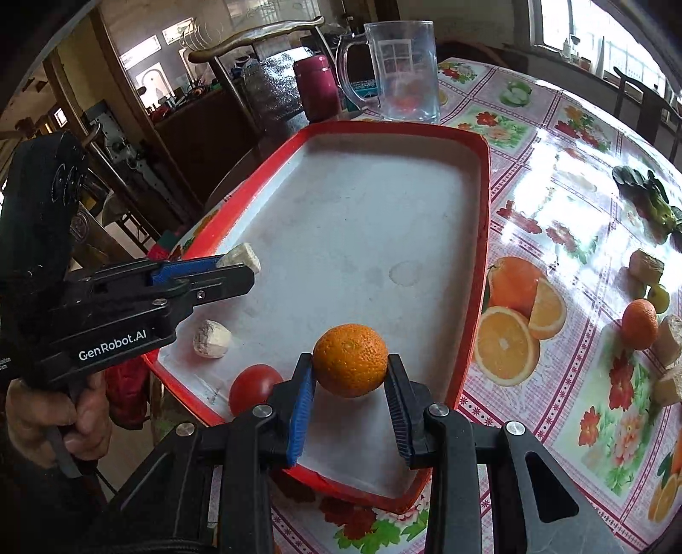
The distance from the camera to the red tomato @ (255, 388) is 11.9 cm.
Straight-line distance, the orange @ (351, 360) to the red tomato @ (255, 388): 5.3 cm.
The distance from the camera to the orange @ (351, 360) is 10.4 cm.
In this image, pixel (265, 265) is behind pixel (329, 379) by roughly 9.1 cm.
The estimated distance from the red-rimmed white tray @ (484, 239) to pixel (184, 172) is 121.3 cm.
